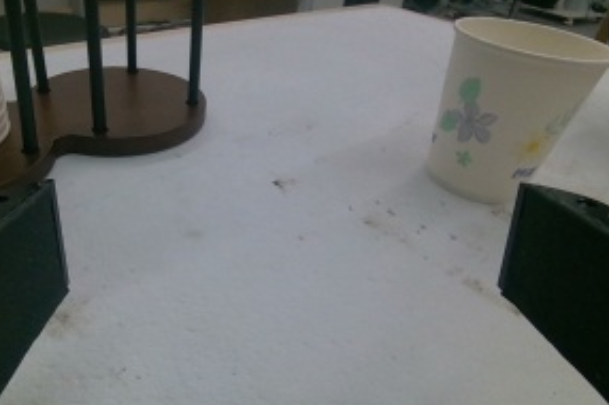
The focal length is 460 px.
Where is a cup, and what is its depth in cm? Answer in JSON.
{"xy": [514, 107], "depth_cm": 21.3}
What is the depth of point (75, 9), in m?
1.773
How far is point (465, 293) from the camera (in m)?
0.186
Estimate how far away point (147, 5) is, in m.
2.638
